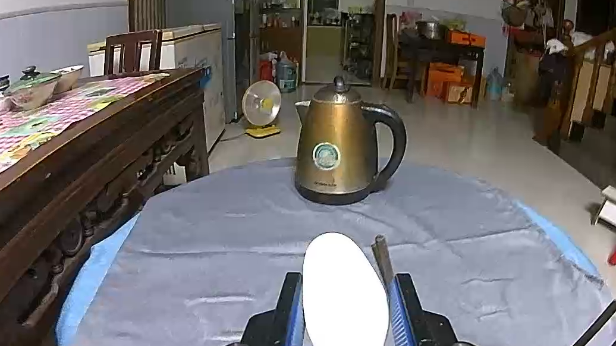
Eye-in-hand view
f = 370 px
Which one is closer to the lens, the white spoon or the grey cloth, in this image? the white spoon
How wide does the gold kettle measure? ~8.2 inches
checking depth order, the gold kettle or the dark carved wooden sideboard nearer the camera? the dark carved wooden sideboard
